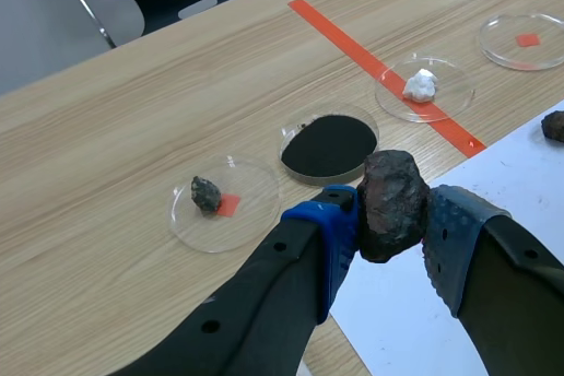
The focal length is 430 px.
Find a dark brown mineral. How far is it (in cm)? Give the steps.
Location: (204, 192)
Edge pixels: (205, 179), (205, 212)
Span in pixels = 212 - 179 = 33 px
Actual span ~ 2.5 cm
Distance from the camera = focal length * actual span / span in pixels = 430 * 2.5 / 33 = 32.6 cm
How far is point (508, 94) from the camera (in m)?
0.39
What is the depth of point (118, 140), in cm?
40.3
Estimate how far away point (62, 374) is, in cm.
27.6
